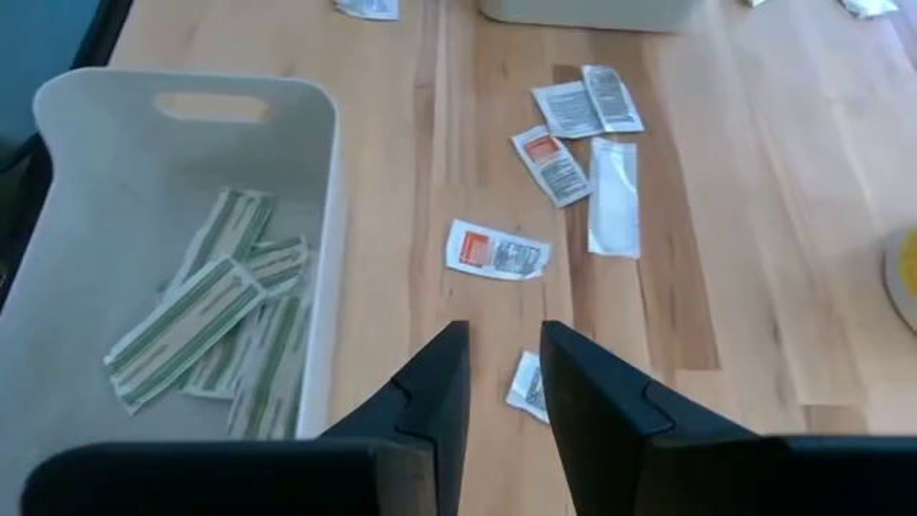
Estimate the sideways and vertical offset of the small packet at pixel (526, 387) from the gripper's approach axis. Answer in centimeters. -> Right by 2.3 cm / down by 10.3 cm.
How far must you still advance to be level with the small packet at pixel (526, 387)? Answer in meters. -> 0.121 m.
